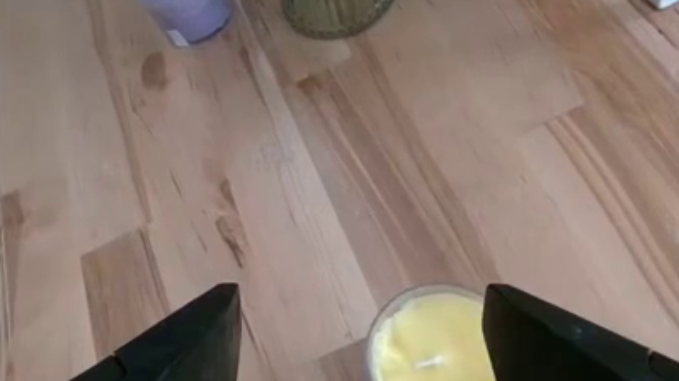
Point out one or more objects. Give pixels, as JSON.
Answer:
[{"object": "yellow glass candle holder", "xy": [436, 363]}]

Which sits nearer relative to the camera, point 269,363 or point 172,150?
point 269,363

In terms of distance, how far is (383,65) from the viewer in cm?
29.8

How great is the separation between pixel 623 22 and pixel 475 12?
0.072m

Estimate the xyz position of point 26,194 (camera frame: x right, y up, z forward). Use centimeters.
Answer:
(-18.2, -0.2, 31.3)

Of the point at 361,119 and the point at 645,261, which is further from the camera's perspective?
the point at 361,119

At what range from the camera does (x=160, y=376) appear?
0.066m

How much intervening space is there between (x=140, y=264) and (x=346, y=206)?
108 mm

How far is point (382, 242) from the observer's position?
25.1cm

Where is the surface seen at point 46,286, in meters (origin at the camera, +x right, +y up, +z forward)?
(-0.153, -0.050, 0.281)

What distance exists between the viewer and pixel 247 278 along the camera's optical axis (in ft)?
0.844

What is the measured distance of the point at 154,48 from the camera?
13.57 inches

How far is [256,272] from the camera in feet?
0.845

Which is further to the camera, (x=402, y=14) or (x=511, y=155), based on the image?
(x=402, y=14)

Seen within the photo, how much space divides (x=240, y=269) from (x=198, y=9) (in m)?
0.156

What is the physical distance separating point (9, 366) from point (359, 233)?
18.6cm

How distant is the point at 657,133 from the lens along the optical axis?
246 mm

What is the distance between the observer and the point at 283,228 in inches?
10.46
